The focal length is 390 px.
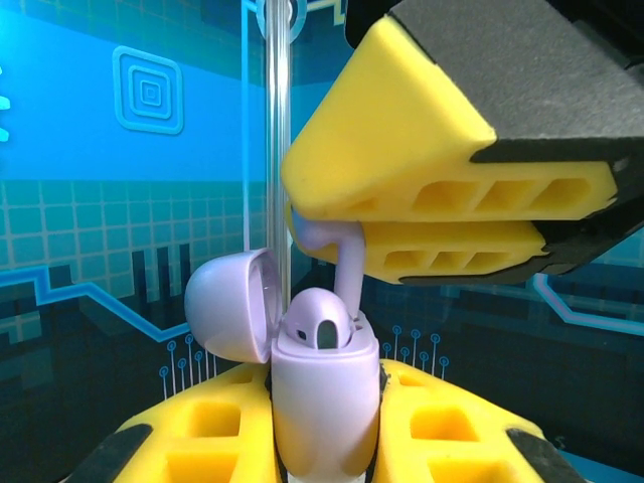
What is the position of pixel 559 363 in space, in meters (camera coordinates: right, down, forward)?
(0.365, 0.189, 0.595)

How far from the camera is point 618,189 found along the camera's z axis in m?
0.073

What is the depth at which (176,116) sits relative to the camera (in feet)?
2.082

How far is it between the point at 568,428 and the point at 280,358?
27.99 inches

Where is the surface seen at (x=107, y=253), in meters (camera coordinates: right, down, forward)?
(-0.308, 0.017, 0.558)

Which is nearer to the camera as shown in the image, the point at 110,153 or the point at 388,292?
the point at 110,153

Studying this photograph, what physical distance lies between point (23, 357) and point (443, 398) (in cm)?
57.9

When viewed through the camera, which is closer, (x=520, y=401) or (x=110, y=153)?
(x=110, y=153)

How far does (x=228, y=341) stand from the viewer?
2.71 inches

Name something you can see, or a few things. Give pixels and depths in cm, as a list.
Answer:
- purple charging case (324, 401): 6.3 cm

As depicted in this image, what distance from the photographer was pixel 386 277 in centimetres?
10.6

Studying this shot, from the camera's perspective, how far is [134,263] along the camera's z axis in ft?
1.950

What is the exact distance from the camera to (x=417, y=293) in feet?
2.328

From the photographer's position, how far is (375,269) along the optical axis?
101 mm

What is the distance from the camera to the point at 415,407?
6.6 cm

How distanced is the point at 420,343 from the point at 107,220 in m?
0.556

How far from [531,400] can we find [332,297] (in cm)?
69.1

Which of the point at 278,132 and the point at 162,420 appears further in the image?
the point at 278,132
